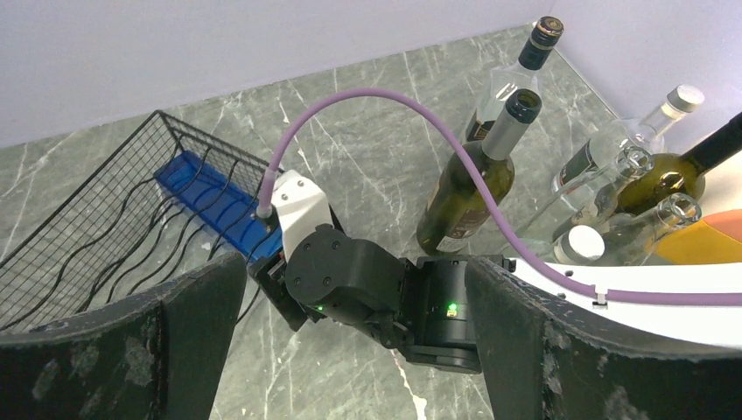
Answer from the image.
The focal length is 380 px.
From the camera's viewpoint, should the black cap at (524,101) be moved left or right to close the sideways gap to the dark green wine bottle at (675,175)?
Right.

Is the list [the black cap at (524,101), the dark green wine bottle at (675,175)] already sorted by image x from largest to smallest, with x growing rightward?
No.

